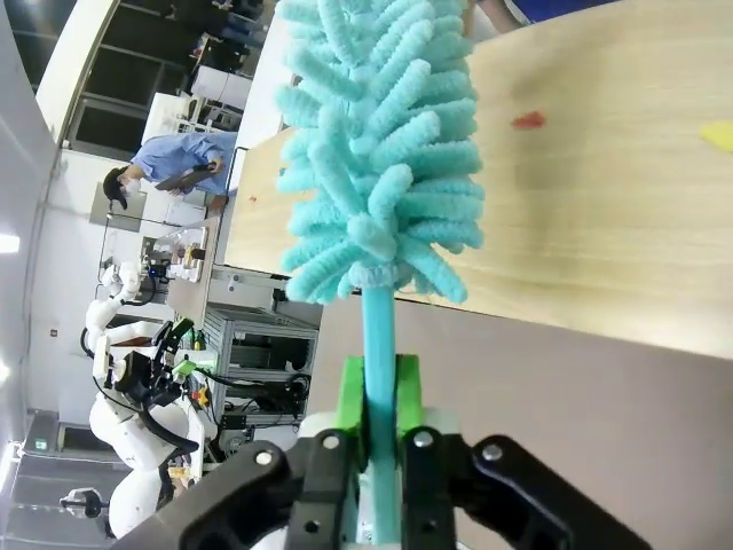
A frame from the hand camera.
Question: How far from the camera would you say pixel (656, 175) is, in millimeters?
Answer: 163 millimeters

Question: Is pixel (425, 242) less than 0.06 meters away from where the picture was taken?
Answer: no

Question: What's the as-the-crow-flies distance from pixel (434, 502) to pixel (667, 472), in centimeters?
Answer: 49.2 centimeters

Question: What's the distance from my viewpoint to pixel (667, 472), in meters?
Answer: 0.372 meters

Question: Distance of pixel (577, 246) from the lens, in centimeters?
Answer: 19.8 centimeters

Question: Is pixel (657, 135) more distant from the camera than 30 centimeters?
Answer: no

